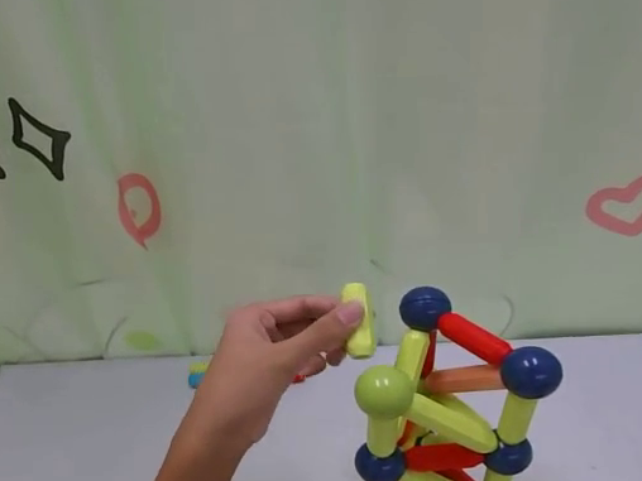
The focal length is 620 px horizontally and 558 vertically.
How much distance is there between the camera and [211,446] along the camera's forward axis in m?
0.342

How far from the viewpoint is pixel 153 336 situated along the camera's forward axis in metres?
0.730

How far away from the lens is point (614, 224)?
67.4 centimetres

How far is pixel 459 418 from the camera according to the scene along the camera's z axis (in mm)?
376

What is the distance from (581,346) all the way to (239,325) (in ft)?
1.730

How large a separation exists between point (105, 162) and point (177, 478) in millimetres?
383

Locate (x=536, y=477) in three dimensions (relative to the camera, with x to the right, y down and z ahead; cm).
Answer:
(21.3, 25.8, 58.4)

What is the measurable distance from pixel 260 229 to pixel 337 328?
311 mm

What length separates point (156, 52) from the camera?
1.889 ft

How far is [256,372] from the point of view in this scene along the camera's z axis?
347 millimetres

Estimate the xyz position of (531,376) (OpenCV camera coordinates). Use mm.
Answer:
(123, 88, 357)

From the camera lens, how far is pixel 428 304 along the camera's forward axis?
0.412 meters

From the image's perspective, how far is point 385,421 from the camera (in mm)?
372

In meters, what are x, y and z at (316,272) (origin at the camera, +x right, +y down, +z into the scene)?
(-0.005, 0.041, 0.694)

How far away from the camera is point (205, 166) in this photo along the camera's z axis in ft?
2.063
